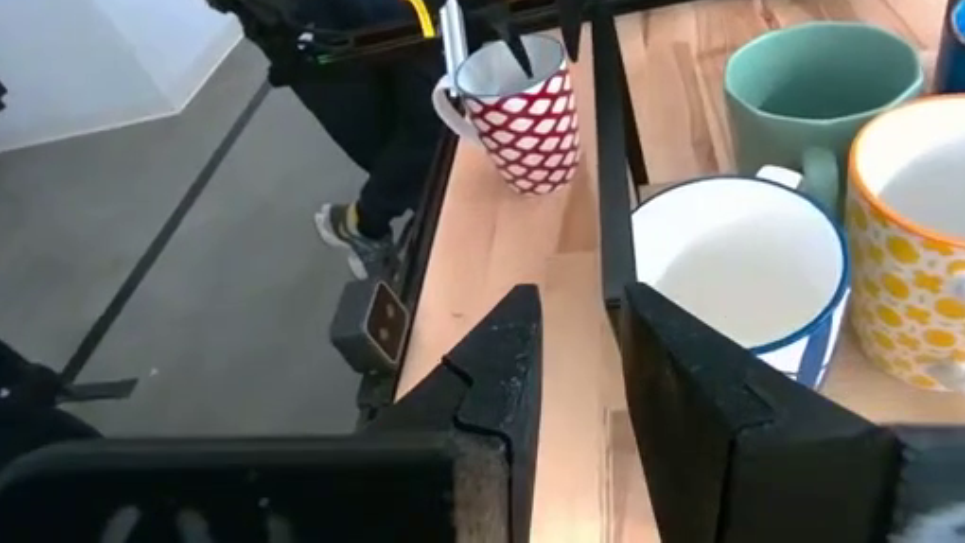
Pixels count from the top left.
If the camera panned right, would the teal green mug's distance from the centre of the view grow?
no
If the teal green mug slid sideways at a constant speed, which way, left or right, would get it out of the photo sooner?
right
